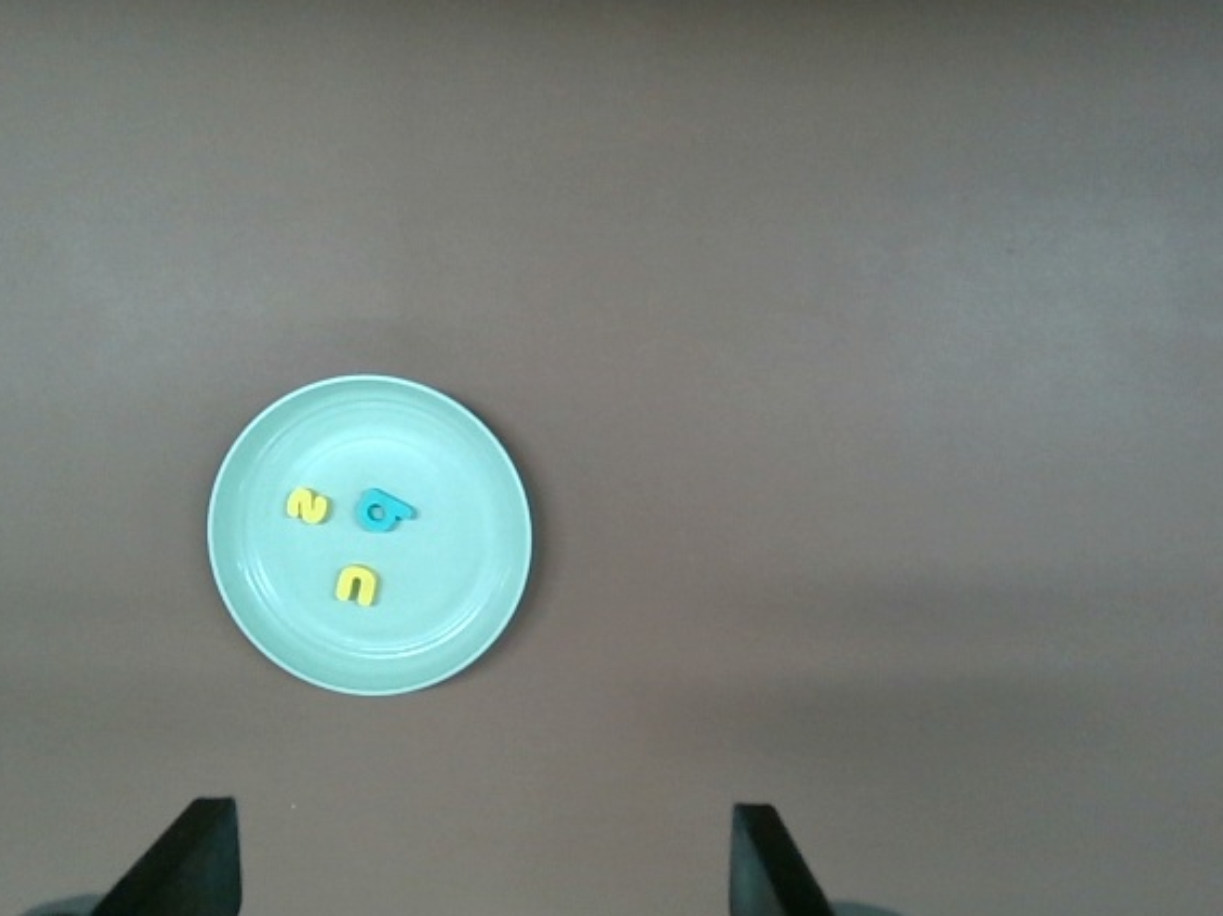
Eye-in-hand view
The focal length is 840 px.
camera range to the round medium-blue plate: 523 millimetres
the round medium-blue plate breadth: 199 millimetres
